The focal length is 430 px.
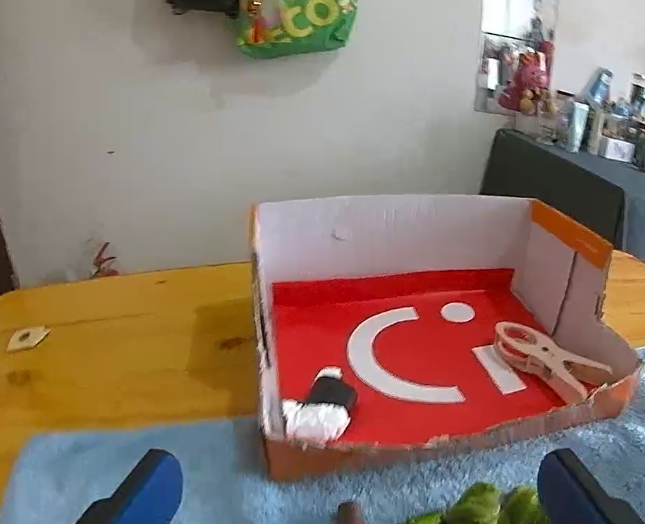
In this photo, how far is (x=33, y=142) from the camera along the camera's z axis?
123.0 centimetres

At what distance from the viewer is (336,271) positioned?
0.414 m

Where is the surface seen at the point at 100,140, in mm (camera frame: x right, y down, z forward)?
(-738, -424, 1271)

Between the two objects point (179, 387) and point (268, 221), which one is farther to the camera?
point (268, 221)

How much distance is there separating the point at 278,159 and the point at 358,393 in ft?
3.814

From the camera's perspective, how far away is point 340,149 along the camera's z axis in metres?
1.382

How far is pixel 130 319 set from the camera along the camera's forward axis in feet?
1.387

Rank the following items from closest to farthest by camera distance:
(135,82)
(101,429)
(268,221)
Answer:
(101,429)
(268,221)
(135,82)

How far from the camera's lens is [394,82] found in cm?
130.1

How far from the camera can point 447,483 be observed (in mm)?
235

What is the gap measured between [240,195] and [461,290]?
109.2 centimetres

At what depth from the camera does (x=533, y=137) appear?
1.273 metres

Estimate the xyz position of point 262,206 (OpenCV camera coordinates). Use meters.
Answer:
(-0.052, -0.049, 0.375)

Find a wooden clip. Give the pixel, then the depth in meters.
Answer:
(549, 362), 0.301 meters

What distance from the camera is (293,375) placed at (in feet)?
1.091

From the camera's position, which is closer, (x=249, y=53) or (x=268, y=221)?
(x=268, y=221)

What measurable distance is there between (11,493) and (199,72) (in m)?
1.269

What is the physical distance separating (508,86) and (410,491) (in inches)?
57.52
